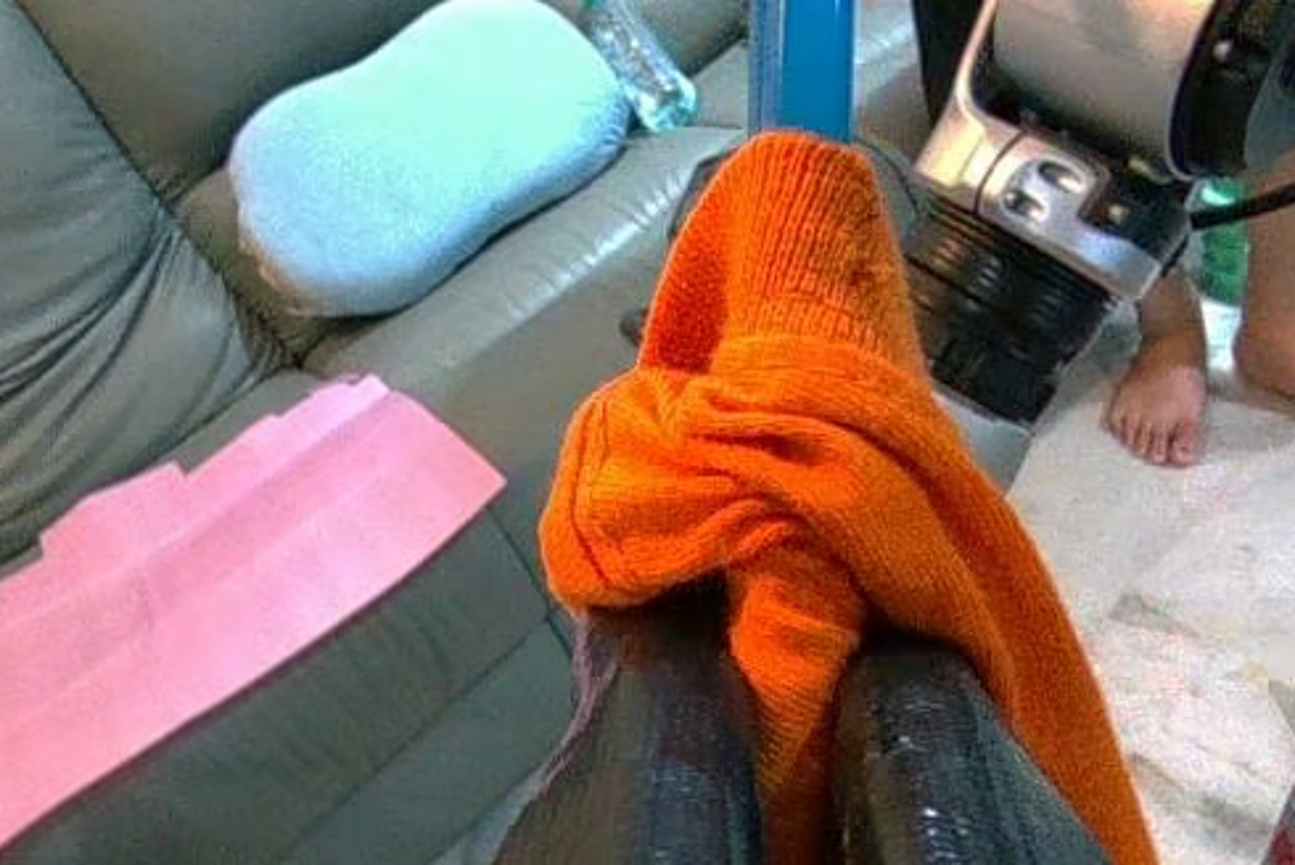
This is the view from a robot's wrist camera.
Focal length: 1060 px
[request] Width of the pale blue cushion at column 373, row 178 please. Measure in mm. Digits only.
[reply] 230
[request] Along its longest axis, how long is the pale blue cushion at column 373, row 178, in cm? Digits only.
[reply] 44.2
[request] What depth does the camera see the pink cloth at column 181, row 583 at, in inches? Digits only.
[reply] 35.7
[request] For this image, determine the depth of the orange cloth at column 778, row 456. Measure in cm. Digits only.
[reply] 7.9
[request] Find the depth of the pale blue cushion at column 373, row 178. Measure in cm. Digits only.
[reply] 110.7
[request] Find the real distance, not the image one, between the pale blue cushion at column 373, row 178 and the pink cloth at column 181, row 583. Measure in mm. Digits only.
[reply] 474
